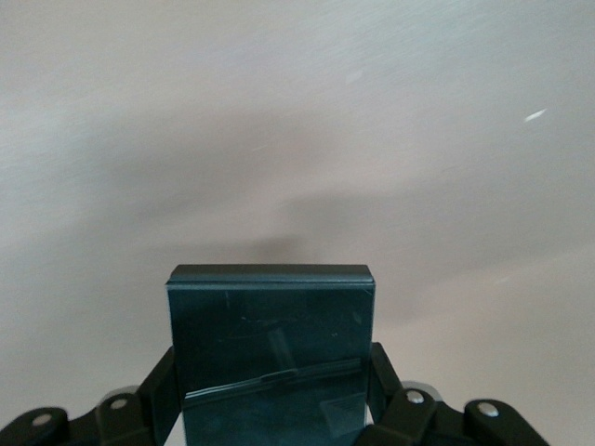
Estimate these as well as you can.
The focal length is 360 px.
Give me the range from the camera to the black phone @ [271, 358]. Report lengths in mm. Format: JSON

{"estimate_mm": 135}

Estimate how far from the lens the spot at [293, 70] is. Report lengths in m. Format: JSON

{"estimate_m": 0.172}

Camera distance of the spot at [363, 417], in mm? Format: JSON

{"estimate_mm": 141}

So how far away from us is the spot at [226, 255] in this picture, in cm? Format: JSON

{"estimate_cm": 20.3}

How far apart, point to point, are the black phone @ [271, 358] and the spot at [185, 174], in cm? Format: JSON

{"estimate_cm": 10.4}

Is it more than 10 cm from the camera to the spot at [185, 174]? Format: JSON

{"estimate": true}

